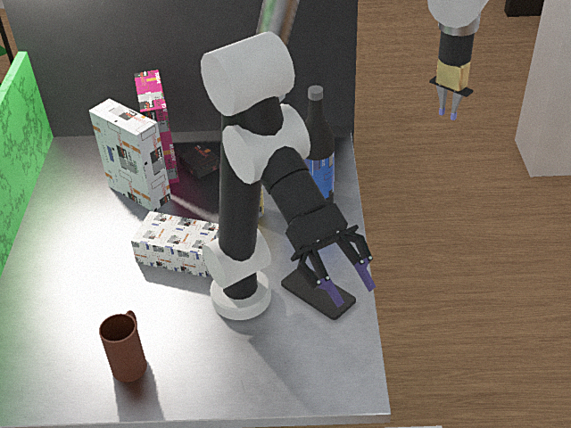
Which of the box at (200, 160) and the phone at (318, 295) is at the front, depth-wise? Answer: The phone is in front.
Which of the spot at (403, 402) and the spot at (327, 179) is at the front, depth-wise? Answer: The spot at (327, 179) is in front.
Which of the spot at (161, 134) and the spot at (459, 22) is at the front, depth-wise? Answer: The spot at (459, 22) is in front.
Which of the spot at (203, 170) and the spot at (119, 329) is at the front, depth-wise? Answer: The spot at (119, 329) is in front.
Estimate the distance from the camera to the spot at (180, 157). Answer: That's 1.77 meters.
